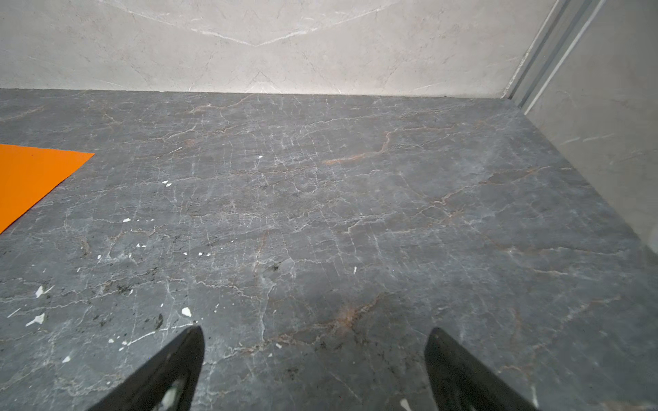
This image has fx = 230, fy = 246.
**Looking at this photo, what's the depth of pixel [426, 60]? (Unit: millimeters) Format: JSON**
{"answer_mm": 374}

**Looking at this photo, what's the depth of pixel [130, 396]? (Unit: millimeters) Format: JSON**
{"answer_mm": 61}

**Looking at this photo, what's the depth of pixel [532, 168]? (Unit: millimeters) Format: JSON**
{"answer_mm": 268}

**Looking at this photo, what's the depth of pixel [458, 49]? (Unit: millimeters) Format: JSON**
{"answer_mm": 363}

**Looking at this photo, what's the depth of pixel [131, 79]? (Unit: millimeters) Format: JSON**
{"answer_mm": 428}

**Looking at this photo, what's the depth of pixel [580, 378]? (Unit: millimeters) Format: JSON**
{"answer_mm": 147}

